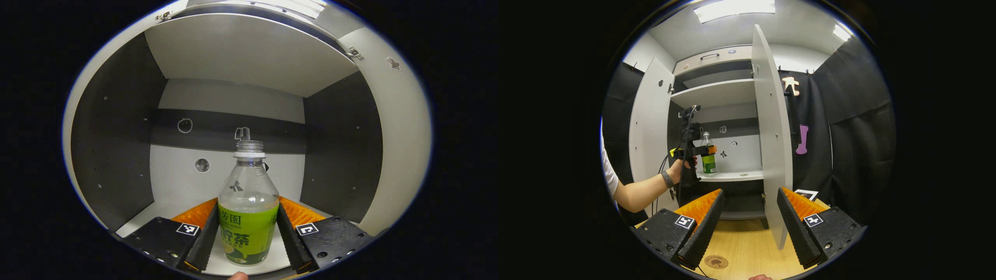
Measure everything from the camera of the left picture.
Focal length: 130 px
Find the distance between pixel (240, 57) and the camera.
Depth: 212 millimetres.
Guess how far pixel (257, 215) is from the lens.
The depth is 85 millimetres.
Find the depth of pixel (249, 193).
Around 94 millimetres.
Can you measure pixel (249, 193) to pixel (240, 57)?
Close to 282 millimetres.
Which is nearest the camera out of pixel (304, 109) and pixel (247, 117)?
Pixel (247, 117) is closer.
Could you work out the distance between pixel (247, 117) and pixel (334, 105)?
Estimated: 240 millimetres.
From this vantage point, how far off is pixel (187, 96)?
About 288 millimetres.
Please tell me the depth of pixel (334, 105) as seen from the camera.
Estimated at 265 millimetres.
